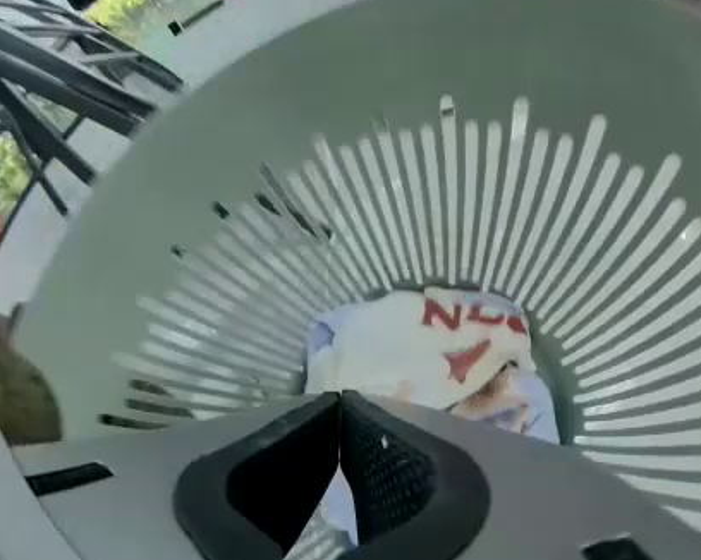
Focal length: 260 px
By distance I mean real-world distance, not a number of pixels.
Report the point-to-point distance between pixel [306, 114] and pixel [457, 78].
=> About 84 millimeters
Order pixel [306, 114] and pixel [457, 78] by distance to the camera: which is closest?
=> Pixel [457, 78]
Find the depth of pixel [406, 182].
=> About 176 millimeters
Pixel [488, 160] and pixel [535, 112]: which is further from the camera?
=> Pixel [488, 160]
